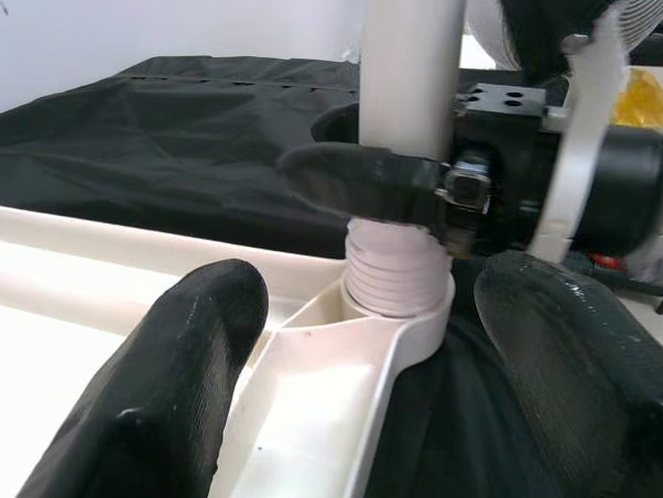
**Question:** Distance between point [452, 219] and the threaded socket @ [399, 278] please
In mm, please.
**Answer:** 51

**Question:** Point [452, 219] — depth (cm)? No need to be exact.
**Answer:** 15

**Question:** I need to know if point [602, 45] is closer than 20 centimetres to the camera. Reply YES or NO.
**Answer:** YES.

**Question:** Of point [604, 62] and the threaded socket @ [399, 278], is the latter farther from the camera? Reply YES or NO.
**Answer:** YES.

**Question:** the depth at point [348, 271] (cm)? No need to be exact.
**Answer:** 21

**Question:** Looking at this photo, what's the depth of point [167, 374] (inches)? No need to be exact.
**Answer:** 2

